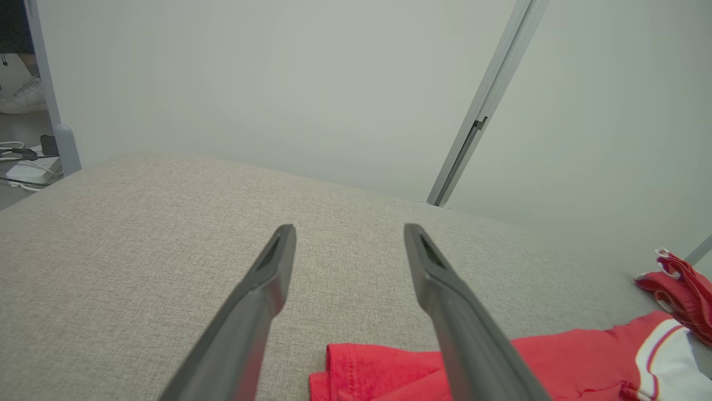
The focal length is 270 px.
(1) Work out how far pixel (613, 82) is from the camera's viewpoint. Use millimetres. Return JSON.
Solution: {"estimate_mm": 636}
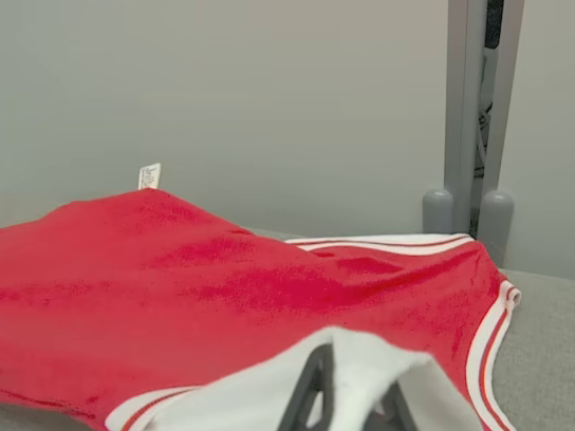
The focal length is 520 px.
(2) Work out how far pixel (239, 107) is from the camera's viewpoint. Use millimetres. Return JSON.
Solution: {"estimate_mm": 691}
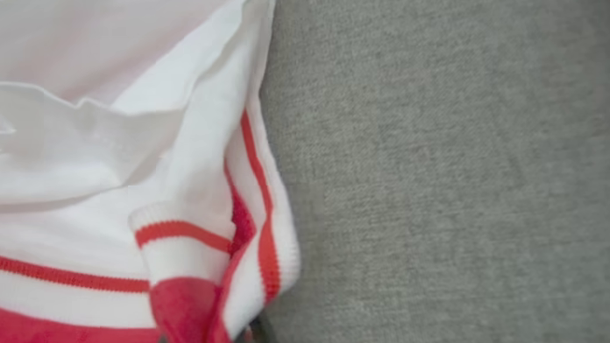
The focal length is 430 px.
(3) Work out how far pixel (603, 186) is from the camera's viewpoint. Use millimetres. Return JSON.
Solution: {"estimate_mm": 108}
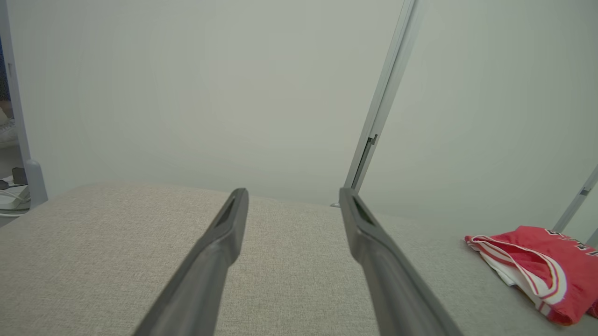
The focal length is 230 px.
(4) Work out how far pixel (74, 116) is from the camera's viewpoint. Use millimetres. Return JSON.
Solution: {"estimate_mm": 596}
